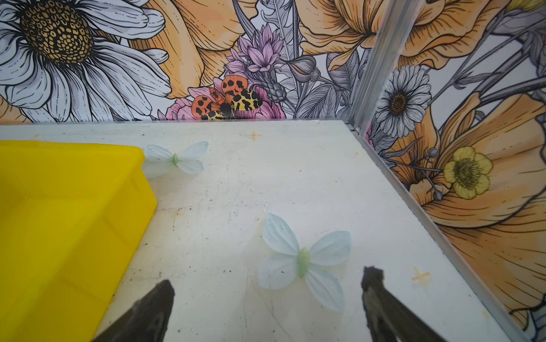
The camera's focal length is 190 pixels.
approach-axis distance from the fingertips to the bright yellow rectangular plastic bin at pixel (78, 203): 13.6 cm
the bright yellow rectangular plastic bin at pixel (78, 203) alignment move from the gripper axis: 22.9 cm left, 4.1 cm down
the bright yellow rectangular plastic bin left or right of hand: left
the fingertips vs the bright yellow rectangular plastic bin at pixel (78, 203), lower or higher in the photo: lower
